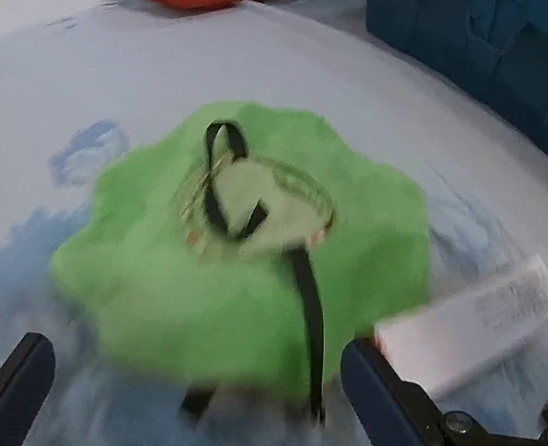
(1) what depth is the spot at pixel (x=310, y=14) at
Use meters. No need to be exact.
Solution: approximately 0.47 m
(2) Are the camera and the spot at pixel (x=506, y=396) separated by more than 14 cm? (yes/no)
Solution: yes
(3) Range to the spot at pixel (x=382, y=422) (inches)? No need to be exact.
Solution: approximately 4 in
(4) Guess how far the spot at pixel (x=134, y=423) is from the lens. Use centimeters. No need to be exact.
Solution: approximately 17 cm
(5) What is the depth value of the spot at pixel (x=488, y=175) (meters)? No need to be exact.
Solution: approximately 0.31 m
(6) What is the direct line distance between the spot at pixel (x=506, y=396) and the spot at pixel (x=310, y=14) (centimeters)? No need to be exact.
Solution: approximately 47 cm
